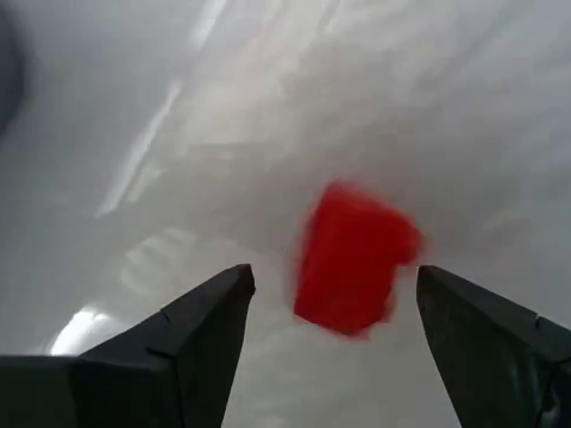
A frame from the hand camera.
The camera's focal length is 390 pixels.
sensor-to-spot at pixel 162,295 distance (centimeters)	13.6
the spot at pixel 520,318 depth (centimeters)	7.2
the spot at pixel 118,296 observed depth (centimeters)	13.8
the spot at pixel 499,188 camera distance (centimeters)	11.5
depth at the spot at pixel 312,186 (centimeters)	12.0
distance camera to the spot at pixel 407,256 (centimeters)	11.8
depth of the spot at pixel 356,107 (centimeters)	11.2
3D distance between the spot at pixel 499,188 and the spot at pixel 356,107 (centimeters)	5.0
